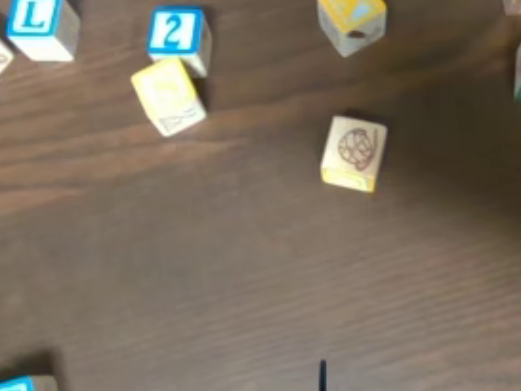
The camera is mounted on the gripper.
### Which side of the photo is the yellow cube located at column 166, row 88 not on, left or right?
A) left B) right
B) right

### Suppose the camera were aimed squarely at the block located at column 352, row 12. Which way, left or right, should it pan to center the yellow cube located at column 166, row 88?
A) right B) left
B) left

